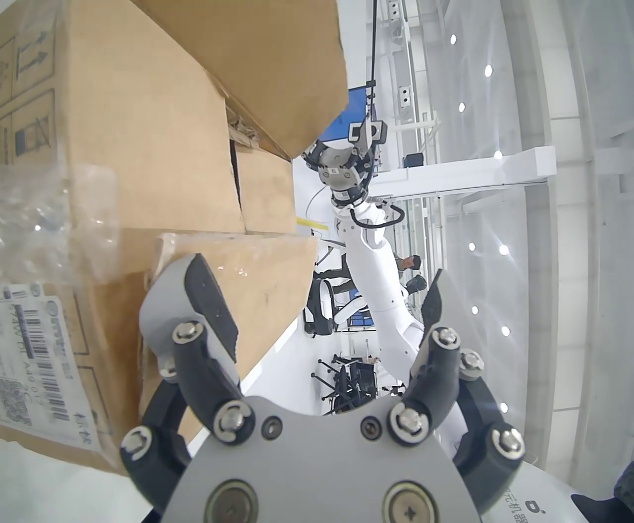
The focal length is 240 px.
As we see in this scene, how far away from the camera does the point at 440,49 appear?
17.349 feet

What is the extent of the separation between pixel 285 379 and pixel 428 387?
104.78 inches

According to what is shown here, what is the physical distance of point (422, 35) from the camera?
207.84 inches

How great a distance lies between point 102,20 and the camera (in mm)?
95

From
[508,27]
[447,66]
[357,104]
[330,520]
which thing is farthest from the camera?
[447,66]

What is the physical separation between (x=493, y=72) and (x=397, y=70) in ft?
6.801

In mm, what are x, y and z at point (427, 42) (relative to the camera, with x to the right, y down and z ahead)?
(2479, -5254, 5313)

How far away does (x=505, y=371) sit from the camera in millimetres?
5353

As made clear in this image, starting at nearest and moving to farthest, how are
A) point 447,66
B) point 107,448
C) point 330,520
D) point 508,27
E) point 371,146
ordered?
point 330,520, point 107,448, point 371,146, point 508,27, point 447,66

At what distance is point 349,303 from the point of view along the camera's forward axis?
3186 millimetres

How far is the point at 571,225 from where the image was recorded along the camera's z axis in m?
4.030

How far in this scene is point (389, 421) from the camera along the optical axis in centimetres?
5.8

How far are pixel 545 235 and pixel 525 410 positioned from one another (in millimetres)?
3923

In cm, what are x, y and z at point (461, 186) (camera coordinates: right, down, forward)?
(291.3, -158.6, 491.9)

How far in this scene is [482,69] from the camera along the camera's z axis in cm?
479.6

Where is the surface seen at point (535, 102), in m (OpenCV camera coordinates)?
(4.043, -3.047, 4.130)

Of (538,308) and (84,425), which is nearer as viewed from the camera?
(84,425)

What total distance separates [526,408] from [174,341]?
24.641 ft

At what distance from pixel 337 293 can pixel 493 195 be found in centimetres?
476.7

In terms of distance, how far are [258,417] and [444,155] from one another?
693.4 centimetres

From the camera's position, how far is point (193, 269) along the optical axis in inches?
3.79

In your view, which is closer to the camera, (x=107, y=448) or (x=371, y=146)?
(x=107, y=448)

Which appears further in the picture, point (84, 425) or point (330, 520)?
point (84, 425)
